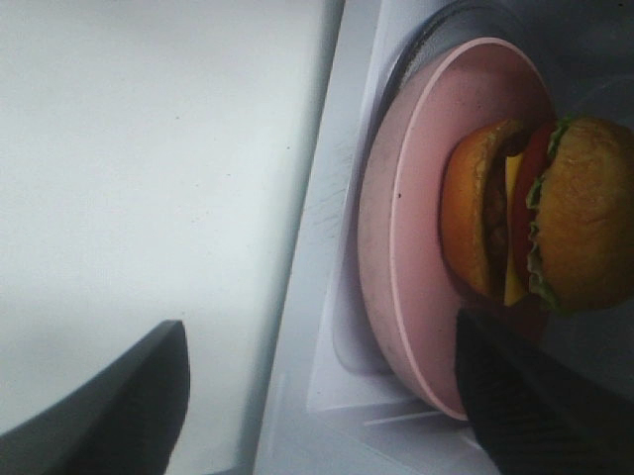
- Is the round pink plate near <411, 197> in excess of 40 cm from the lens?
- no
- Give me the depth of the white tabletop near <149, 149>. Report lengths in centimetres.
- 21.5 cm
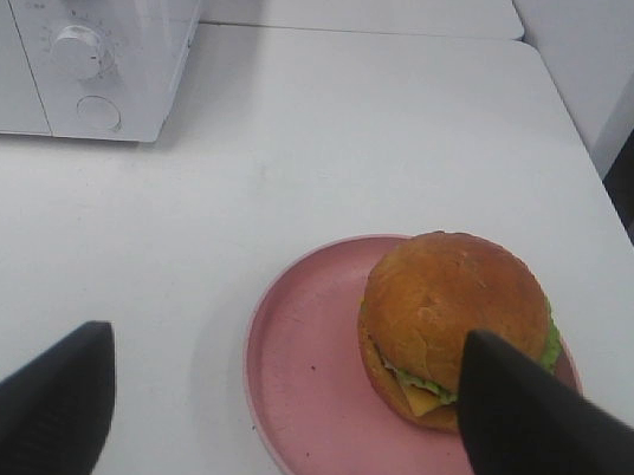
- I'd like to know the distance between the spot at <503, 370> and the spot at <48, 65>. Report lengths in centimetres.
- 46.1 cm
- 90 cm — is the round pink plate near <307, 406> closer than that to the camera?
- yes
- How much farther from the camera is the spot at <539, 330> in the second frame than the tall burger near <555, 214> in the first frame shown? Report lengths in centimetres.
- 8.7 cm
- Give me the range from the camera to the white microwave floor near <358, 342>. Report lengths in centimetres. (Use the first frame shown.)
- 24.8 cm
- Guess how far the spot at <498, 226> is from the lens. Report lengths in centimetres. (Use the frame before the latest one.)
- 25.5 cm
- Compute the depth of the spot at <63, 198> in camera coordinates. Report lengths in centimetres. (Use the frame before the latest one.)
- 19.4 cm
